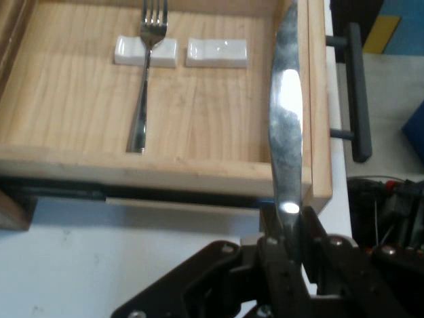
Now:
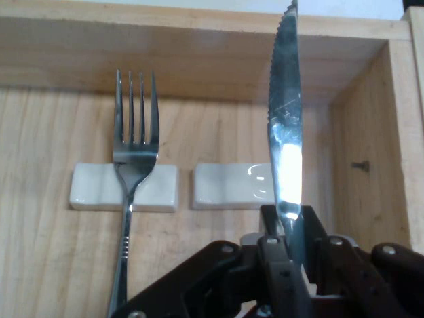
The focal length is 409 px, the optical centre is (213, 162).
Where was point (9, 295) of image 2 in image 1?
[77, 103]
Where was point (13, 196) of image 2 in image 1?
[80, 56]
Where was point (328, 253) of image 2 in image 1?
on the gripper
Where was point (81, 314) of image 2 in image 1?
[119, 114]
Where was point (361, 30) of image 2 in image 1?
out of view
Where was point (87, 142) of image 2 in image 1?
[123, 31]
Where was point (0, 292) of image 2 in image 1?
[72, 101]
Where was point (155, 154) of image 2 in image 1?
[165, 31]
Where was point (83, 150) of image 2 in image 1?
[121, 35]
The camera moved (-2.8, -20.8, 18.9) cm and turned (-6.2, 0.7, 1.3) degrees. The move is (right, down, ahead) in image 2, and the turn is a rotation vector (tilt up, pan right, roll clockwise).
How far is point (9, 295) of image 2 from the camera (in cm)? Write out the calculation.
In image 1: (77, 103)
Lens distortion: small
Without the rotation = (77, 103) rotated by (6.2, -0.7, -1.3) degrees = (67, 60)
Disparity in y = 60 − 295 = -235 px
Pixels from centre = 60 − 162 = -102 px
Depth = (focal length × move down − pixels from centre × move ahead) / disparity = (409 × (-20.8) − (-102) × 18.9) / (-235) = (-8507.2 − (-1927.8)) / (-235) = -6579.4 / (-235) = 28.0 cm
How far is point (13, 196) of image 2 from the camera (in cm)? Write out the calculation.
In image 1: (80, 56)
Lens distortion: small
Without the rotation = (80, 56) rotated by (6.2, -0.7, -1.3) degrees = (67, 10)
Disparity in y = 10 − 196 = -186 px
Pixels from centre = 10 − 162 = -152 px
Depth = (focal length × move down − pixels from centre × move ahead) / disparity = (409 × (-20.8) − (-152) × 18.9) / (-186) = (-8507.2 − (-2872.8)) / (-186) = -5634.4 / (-186) = 30.3 cm
